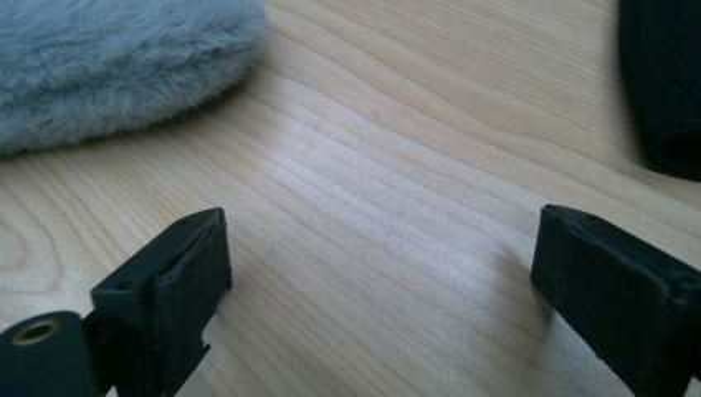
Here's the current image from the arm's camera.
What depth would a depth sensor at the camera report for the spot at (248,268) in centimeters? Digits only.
10.2
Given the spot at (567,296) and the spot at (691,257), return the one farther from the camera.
spot at (691,257)
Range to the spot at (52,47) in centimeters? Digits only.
9.5
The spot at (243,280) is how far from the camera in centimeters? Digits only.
10.1
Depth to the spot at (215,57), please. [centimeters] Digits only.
10.7
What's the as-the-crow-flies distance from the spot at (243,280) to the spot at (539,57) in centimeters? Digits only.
13.9
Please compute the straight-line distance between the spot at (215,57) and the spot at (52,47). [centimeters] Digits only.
4.1
